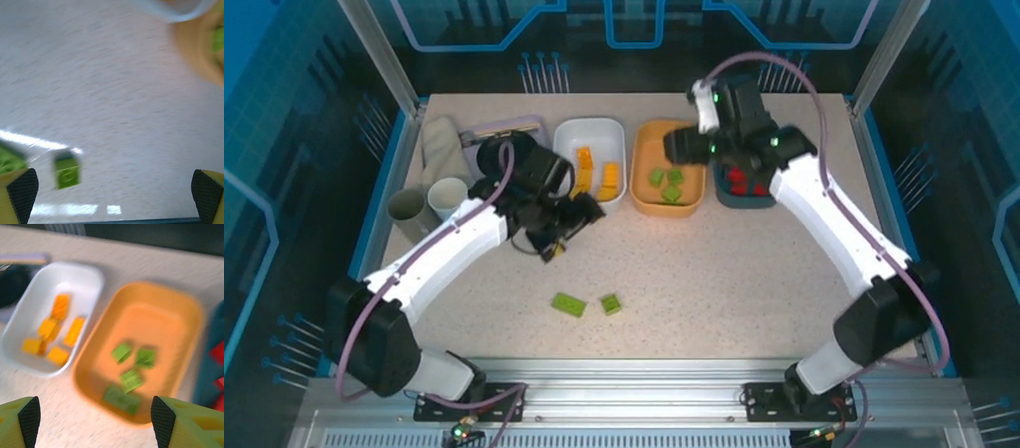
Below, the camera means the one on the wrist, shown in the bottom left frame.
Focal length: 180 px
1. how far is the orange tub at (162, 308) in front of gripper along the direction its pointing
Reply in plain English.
Approximately 30.0cm.
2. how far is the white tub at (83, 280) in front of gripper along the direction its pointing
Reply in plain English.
Approximately 37.3cm.
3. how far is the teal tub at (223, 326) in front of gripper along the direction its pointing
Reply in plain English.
Approximately 25.4cm.
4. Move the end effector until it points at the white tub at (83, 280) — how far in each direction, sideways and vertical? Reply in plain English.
Move 2.6cm left and 0.4cm up.
